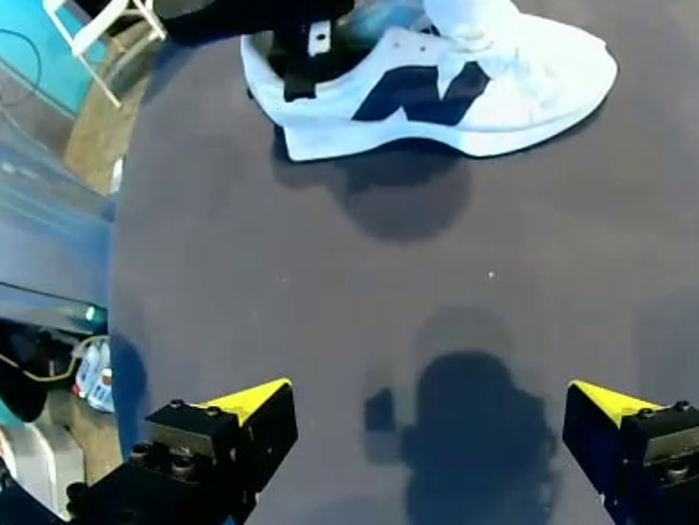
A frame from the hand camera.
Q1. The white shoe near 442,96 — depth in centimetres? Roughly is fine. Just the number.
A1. 24

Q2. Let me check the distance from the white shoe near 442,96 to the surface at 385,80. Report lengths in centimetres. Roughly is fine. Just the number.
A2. 4

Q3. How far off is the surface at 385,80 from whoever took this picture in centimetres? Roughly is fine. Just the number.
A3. 23

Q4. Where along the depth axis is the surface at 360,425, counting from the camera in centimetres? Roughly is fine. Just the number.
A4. 26

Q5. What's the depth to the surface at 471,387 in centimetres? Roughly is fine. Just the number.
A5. 25

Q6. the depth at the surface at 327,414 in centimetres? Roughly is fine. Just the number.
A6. 27

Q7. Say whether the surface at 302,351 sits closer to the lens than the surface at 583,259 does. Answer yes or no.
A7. No.

